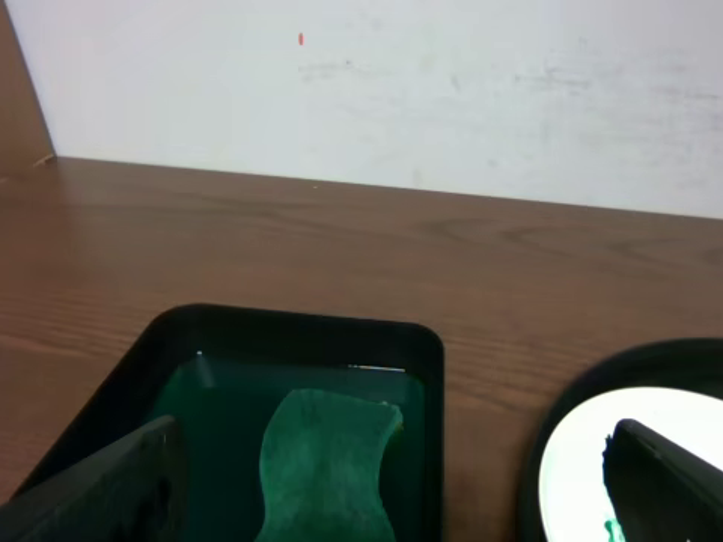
Along the tool's pointing axis, how far past the tip is the dark green sponge located at (329, 431) (m)? Reply in plain English.
The dark green sponge located at (329, 431) is 0.12 m ahead.
What lateral offset separates the dark green sponge located at (329, 431) from the gripper's fingertips (m)? Reply in plain English.
For the dark green sponge located at (329, 431): 0.04 m left.
